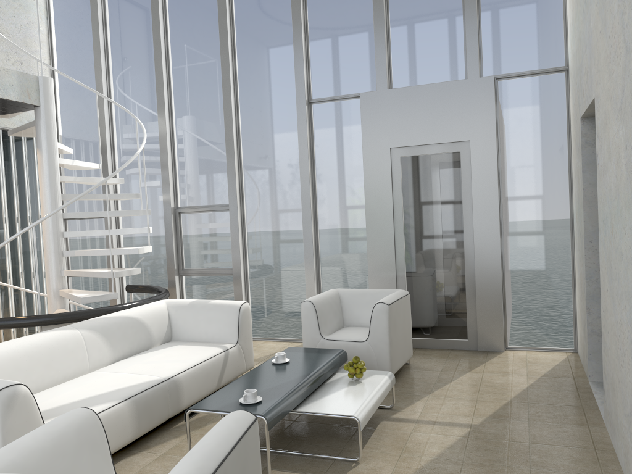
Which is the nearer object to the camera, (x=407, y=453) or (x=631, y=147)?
(x=631, y=147)

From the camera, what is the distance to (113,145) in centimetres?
706

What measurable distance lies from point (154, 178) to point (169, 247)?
90cm

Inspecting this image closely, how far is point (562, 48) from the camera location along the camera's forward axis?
5.17m

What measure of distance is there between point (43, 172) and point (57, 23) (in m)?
2.80

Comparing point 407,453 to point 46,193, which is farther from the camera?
point 46,193

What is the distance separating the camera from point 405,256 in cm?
572

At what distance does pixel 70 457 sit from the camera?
2.00 metres

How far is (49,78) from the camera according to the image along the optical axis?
5653 millimetres

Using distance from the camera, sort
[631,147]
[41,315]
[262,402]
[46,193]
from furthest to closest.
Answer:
[46,193], [41,315], [262,402], [631,147]

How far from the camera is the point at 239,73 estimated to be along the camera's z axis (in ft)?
20.9

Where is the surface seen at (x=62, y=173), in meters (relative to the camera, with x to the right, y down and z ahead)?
(-3.43, -0.86, 7.39)

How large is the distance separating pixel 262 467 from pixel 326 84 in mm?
4165

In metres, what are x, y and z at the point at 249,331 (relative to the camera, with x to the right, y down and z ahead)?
(-0.59, 0.84, 4.90)

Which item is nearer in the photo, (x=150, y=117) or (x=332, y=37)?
(x=332, y=37)

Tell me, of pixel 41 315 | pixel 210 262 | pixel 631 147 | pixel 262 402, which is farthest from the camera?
pixel 210 262

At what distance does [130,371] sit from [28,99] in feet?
10.5

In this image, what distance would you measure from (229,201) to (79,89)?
2729mm

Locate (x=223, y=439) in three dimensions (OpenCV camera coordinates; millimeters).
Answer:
(-311, 681, 1843)

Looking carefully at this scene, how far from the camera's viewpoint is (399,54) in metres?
5.71

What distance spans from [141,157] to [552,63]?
482 centimetres

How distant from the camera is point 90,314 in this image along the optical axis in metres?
4.89

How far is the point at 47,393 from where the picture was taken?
3.51m
